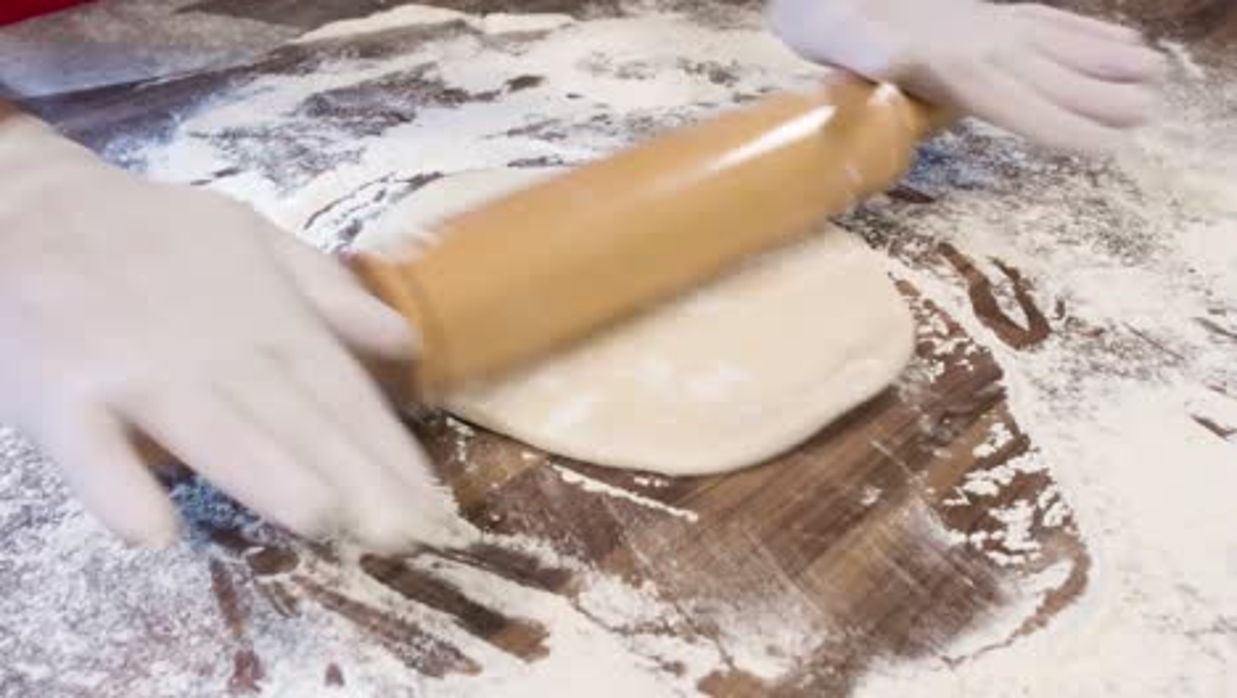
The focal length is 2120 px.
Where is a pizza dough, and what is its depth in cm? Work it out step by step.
Location: (696, 355)
Opposite edges: (358, 244), (907, 355)
Size in the image = √((907 − 358)² + (355 − 244)²) = 560 px
True size ≈ 23.7 cm
Distance = focal length × true size / size in the image = 2120 × 23.7 / 560 = 89.7 cm
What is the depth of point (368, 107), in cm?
110.4
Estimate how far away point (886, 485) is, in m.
0.869
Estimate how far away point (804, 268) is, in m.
0.967
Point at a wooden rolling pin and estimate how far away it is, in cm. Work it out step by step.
Location: (638, 228)
Opposite edges: (411, 323), (939, 112)
Size in the image = √((939 − 411)² + (323 − 112)²) = 569 px
True size ≈ 24.1 cm
Distance = focal length × true size / size in the image = 2120 × 24.1 / 569 = 89.8 cm
